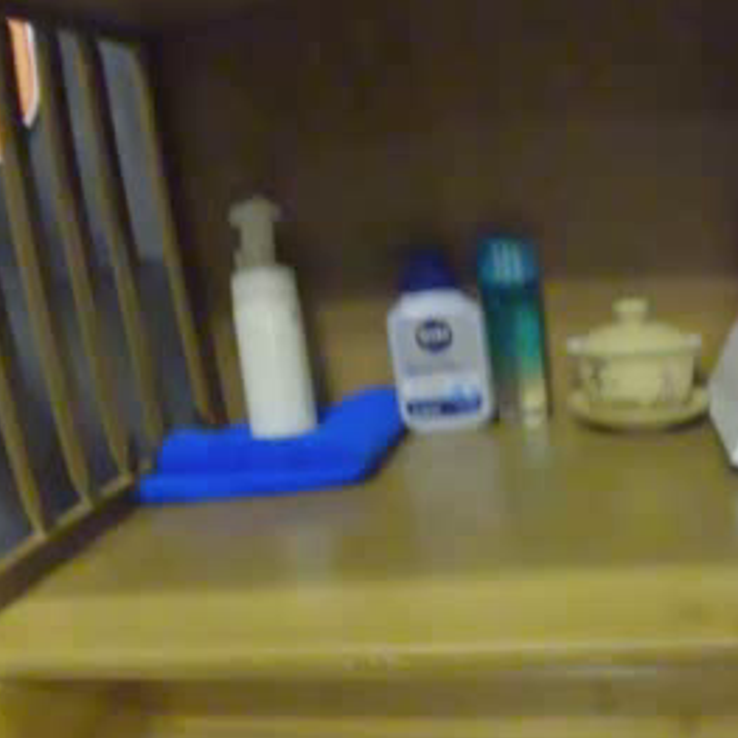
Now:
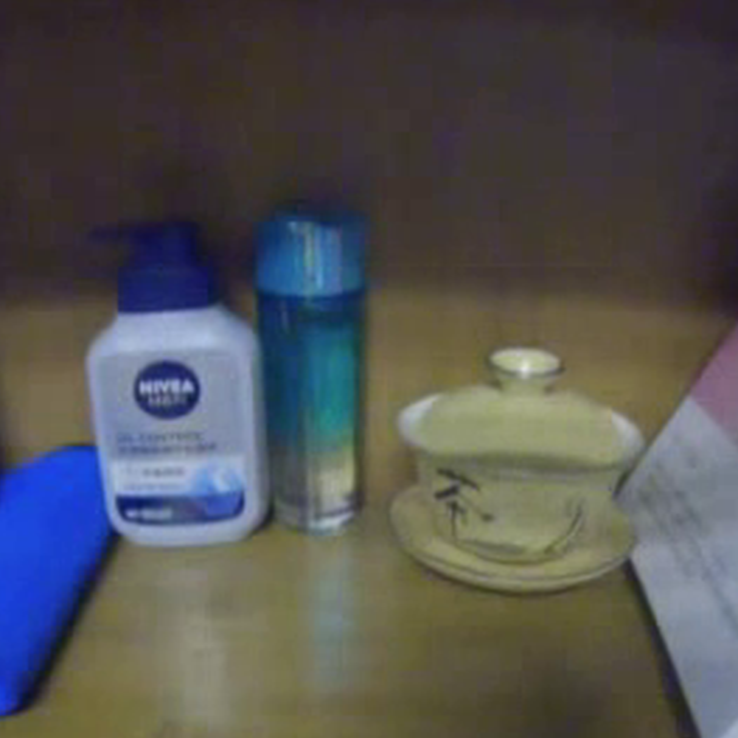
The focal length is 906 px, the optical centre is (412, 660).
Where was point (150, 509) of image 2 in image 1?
[426, 408]
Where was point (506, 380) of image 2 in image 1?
[621, 317]
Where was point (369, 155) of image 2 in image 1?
[530, 205]
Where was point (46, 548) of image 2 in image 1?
[363, 424]
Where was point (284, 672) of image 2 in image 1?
[507, 483]
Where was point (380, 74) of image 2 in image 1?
[527, 158]
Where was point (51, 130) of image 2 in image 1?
[346, 199]
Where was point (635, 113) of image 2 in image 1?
[672, 164]
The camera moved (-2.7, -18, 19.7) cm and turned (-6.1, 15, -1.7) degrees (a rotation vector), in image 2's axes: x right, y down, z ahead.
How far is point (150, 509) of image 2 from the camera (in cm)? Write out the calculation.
Match in image 1: (426, 408)
Lens distortion: too large to triangulate
Estimated depth: about 31.7 cm
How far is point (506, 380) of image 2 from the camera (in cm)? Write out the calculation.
Match in image 1: (621, 317)
Lens distortion: too large to triangulate
Estimated depth: about 28.5 cm
